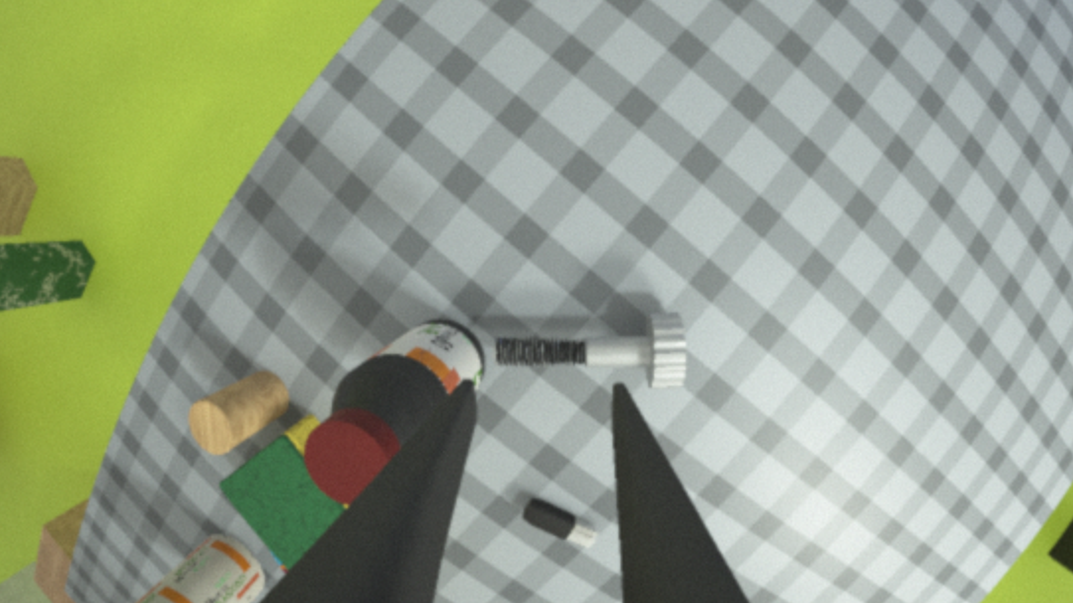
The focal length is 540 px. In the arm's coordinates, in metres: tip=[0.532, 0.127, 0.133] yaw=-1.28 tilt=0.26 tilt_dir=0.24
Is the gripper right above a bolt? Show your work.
Bolt: pixel (609, 350)
Where the gripper would land: (558, 314)
Gap right in the picture ≈ 0.025 m
Gap up in the picture ≈ -0.013 m
Picture right, in the arm's axes = (cos(yaw), sin(yaw)) = (cos(-1.28), sin(-1.28)) = (0.287, -0.958)
Picture up, in the arm's axes = (-sin(yaw), cos(yaw)) = (0.958, 0.287)
Move = gap right · picture right + gap up · picture up = 0.025 · (0.287, -0.958) + (-0.013) · (0.958, 0.287) = (-0.005, -0.028) m
Target = tip + move = (0.532, 0.127) + (-0.005, -0.028) = (0.527, 0.099) m
Distance to move = √((-0.005)² + (-0.028)²) = 0.028 m
Lined up (within 0.02 m)? 0.028 ≥ 0.02, so no
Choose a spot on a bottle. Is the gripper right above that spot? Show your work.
Bottle: pixel (388, 404)
Where the gripper would land: (558, 314)
Gap right in the picture ≈ -0.054 m
Gap up in the picture ≈ -0.014 m
Picture right, in the arm's axes = (cos(yaw), sin(yaw)) = (cos(-1.28), sin(-1.28)) = (0.287, -0.958)
Picture up, in the arm's axes = (-sin(yaw), cos(yaw)) = (0.958, 0.287)
Move = gap right · picture right + gap up · picture up = -0.054 · (0.287, -0.958) + (-0.014) · (0.958, 0.287) = (-0.029, 0.048) m
Target = tip + move = (0.532, 0.127) + (-0.029, 0.048) = (0.503, 0.175) m
Distance to move = √((-0.029)² + 0.048²) = 0.056 m
Lined up (within 0.02 m)? 0.056 ≥ 0.02, so no
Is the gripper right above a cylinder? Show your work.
Cylinder: pixel (238, 412)
Where the gripper would land: (558, 314)
Gap right in the picture ≈ -0.164 m
Gap up in the picture ≈ -0.050 m
Picture right, in the arm's axes = (cos(yaw), sin(yaw)) = (cos(-1.28), sin(-1.28)) = (0.287, -0.958)
Picture up, in the arm's axes = (-sin(yaw), cos(yaw)) = (0.958, 0.287)
Move = gap right · picture right + gap up · picture up = -0.164 · (0.287, -0.958) + (-0.050) · (0.958, 0.287) = (-0.095, 0.143) m
Target = tip + move = (0.532, 0.127) + (-0.095, 0.143) = (0.437, 0.270) m
Distance to move = √((-0.095)² + 0.143²) = 0.172 m
Lined up (within 0.02 m)? 0.172 ≥ 0.02, so no
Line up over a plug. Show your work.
Plug: pixel (560, 522)
Where the gripper would land: (558, 314)
Gap right in the picture ≈ 0.001 m
Gap up in the picture ≈ -0.117 m
Picture right, in the arm's axes = (cos(yaw), sin(yaw)) = (cos(-1.28), sin(-1.28)) = (0.287, -0.958)
Picture up, in the arm's axes = (-sin(yaw), cos(yaw)) = (0.958, 0.287)
Move = gap right · picture right + gap up · picture up = 0.001 · (0.287, -0.958) + (-0.117) · (0.958, 0.287) = (-0.112, -0.035) m
Target = tip + move = (0.532, 0.127) + (-0.112, -0.035) = (0.420, 0.092) m
Distance to move = √((-0.112)² + (-0.035)²) = 0.117 m
Lined up before moving (within 0.02 m)? 0.117 ≥ 0.02, so no
